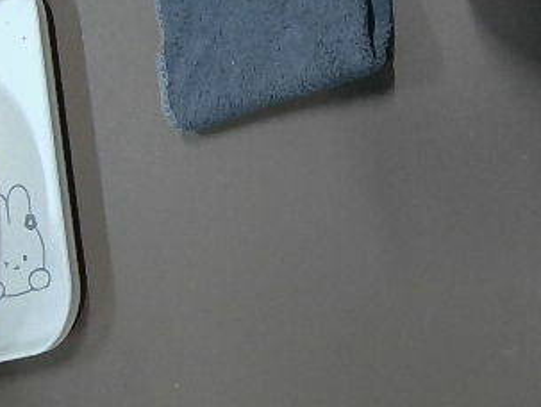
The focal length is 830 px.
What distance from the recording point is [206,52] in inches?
15.88

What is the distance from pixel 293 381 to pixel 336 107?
12.5 centimetres

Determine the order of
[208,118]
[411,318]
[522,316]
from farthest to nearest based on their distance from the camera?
[208,118], [411,318], [522,316]

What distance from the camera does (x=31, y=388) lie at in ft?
1.59

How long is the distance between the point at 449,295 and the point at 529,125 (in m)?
0.07

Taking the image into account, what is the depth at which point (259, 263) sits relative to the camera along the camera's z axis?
1.278 ft

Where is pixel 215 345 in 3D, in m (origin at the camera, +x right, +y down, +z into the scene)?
(-0.026, 0.069, 0.404)

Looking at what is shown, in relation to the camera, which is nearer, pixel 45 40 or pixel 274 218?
pixel 274 218

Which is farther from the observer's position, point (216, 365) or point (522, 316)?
point (216, 365)

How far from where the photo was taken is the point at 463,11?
13.09 inches

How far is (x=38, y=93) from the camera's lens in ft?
1.60

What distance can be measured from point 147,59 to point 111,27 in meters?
0.03

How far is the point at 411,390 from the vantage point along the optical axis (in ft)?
1.11

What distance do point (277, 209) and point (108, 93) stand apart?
0.13 metres

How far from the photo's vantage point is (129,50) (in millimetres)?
449

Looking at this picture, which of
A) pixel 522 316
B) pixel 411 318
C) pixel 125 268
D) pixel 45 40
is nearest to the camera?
pixel 522 316

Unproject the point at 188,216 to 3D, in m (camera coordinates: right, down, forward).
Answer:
(-0.041, 0.007, 0.418)

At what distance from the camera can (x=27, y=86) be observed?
1.622 feet

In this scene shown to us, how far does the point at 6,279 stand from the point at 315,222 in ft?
0.71

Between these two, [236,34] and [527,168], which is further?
[236,34]

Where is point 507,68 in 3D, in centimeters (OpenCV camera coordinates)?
(9.4, -5.3, 31.9)

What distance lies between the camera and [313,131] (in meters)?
0.38

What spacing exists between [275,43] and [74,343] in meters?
0.20
